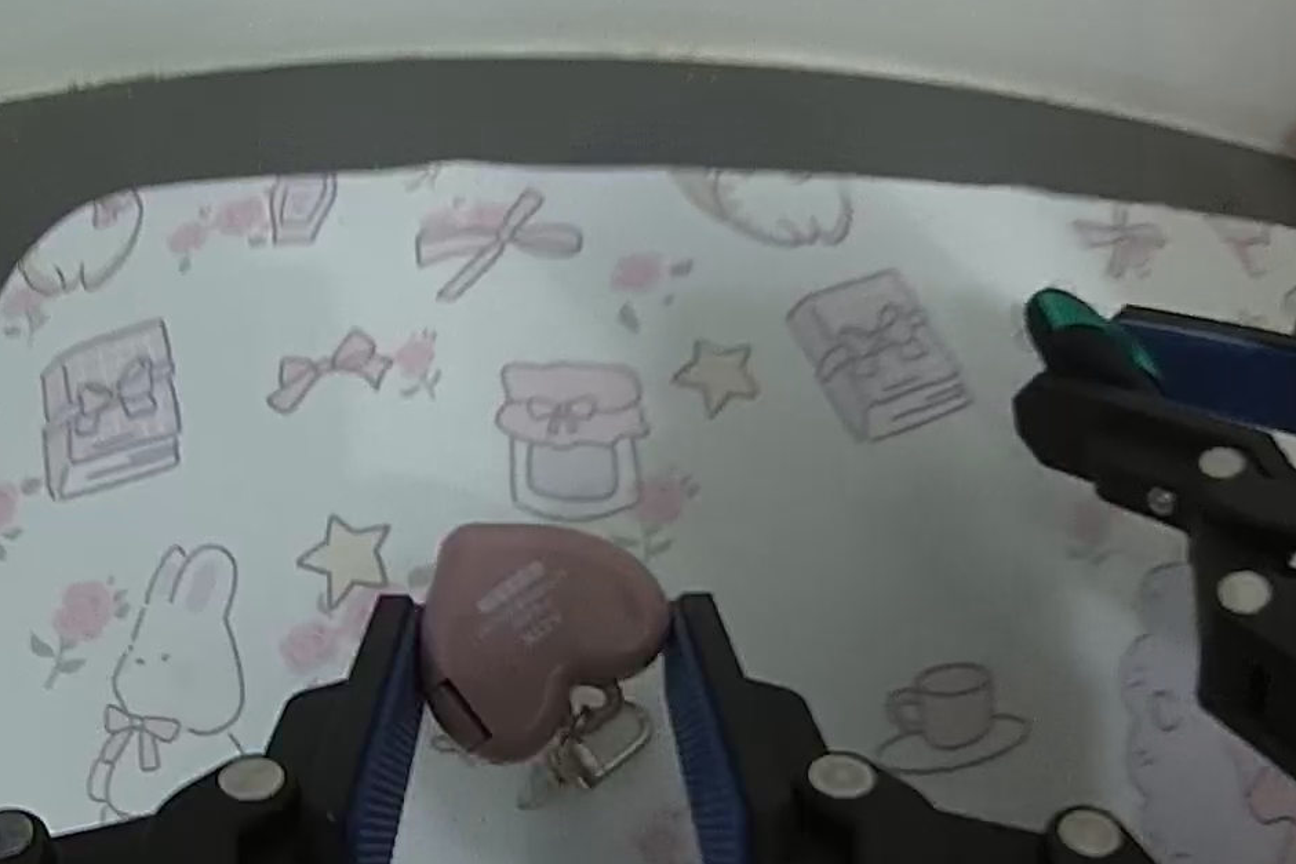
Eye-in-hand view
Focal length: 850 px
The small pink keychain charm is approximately 2.9 centimeters in width.
